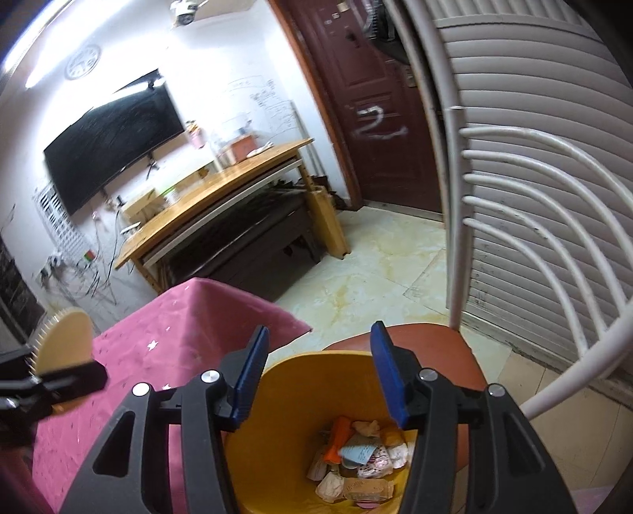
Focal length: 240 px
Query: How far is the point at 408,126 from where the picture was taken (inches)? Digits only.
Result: 46.1
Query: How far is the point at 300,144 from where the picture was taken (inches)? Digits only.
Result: 43.7
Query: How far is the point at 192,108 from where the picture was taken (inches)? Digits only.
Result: 47.9
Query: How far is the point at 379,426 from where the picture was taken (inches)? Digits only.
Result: 14.1
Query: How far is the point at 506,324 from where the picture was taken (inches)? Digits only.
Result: 26.0
